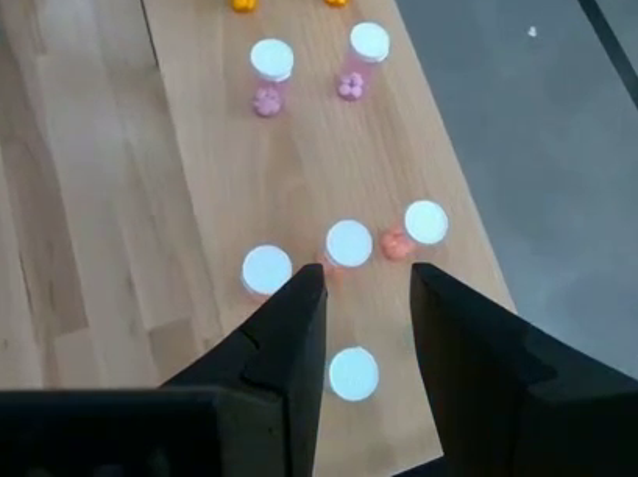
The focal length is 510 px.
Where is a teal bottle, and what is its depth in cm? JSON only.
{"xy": [354, 373], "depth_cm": 25.8}
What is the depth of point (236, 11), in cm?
38.6
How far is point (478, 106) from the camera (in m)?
1.589
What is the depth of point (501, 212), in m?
1.486
